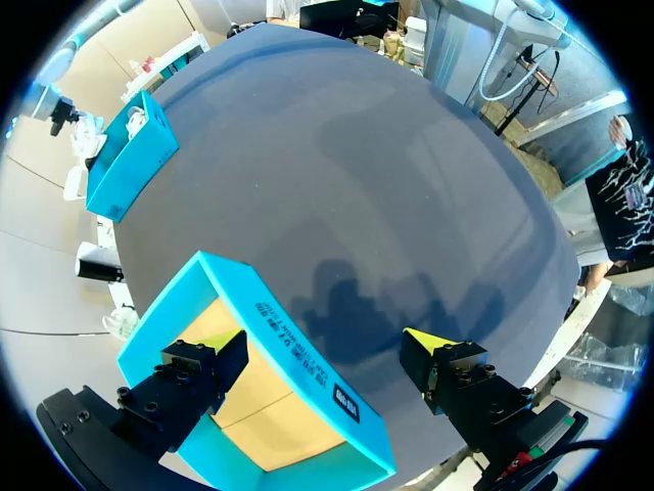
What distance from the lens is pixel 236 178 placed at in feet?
1.292

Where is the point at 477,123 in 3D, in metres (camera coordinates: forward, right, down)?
(0.375, 0.388, -0.323)

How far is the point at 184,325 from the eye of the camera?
0.329 meters

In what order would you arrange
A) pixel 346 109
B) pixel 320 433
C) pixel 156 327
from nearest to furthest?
pixel 156 327, pixel 320 433, pixel 346 109

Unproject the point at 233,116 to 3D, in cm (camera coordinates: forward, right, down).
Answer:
(43.5, -23.2, -34.0)

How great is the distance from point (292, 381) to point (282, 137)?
0.429 meters

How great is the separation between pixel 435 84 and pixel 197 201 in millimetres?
946

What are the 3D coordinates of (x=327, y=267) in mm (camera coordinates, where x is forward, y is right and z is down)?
(345, 4, 27)

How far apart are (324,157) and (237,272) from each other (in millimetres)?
261

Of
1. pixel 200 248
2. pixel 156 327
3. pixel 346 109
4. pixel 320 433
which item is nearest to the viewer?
pixel 156 327

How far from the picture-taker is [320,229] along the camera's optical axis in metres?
0.358

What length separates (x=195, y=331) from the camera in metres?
0.337

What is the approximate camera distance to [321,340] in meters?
0.324

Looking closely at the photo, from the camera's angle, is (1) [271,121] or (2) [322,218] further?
(1) [271,121]

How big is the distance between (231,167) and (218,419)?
0.532 m

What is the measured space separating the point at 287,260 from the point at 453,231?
0.966 ft

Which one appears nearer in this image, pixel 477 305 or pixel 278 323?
pixel 278 323

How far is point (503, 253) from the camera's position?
12.53 inches

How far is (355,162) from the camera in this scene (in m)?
0.376

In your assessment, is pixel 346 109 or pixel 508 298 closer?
pixel 508 298

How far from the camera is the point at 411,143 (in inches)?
14.75

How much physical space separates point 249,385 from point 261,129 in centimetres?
51.9

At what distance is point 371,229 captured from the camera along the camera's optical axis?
0.350m
